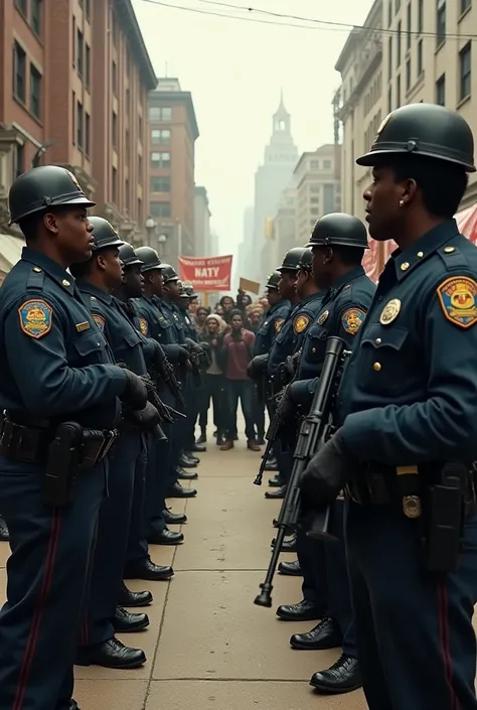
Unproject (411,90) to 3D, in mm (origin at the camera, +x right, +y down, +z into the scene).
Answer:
(7307, -11206, 34219)

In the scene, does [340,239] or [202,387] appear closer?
[340,239]

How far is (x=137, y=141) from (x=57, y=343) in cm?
4807

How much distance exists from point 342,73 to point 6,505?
68424 mm

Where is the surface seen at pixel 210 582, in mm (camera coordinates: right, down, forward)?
(-195, 1606, 5707)

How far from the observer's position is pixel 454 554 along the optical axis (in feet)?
7.24

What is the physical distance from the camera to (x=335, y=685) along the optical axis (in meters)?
3.88

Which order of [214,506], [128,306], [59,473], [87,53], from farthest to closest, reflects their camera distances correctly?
[87,53] → [214,506] → [128,306] → [59,473]

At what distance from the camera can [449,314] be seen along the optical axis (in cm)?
222

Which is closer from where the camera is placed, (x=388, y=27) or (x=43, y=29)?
(x=43, y=29)

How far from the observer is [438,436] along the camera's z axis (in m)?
2.16

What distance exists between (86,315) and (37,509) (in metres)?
0.80

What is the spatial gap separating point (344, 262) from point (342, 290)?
328mm

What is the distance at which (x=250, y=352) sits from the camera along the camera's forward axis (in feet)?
40.5

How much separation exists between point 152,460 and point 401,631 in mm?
4173

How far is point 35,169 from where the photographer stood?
136 inches

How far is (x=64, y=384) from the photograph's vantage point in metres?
2.98

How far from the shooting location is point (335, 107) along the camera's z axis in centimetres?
7819

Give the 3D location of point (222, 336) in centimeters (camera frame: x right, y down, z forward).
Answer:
(-25, -29, 1278)

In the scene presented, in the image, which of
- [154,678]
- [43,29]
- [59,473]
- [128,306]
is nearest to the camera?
[59,473]

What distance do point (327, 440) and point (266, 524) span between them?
5217mm

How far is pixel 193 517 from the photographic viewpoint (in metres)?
7.82
